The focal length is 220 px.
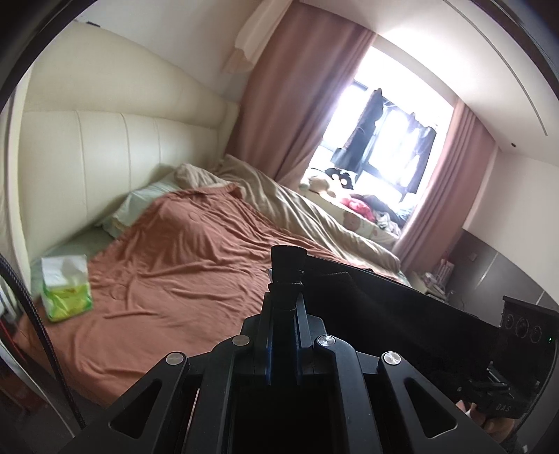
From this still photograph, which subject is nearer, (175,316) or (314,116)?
(175,316)

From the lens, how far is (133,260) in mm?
495

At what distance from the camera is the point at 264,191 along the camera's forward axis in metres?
1.253

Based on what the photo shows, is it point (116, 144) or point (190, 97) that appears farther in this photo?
point (190, 97)

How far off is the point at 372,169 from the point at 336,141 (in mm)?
460

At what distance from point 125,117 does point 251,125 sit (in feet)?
3.290

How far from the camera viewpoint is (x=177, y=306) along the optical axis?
1.520ft

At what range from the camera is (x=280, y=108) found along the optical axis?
1293 millimetres

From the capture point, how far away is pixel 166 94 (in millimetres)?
617

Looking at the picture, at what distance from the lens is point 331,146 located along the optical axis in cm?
185.5

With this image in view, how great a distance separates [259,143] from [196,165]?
54.8cm

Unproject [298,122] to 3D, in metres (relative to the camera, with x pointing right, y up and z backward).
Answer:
(0.129, 0.860, -1.366)

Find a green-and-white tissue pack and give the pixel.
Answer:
(65,286)

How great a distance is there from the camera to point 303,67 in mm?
1131

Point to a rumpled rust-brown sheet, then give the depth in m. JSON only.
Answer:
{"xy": [182, 265], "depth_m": 0.587}

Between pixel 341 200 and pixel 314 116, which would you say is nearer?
pixel 314 116

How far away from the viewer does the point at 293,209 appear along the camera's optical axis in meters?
1.254

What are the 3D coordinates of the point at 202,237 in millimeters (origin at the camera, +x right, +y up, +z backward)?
(-259, 15, -672)

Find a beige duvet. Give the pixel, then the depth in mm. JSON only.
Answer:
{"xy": [300, 209], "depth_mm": 1327}

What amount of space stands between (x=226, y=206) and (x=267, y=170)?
737 millimetres
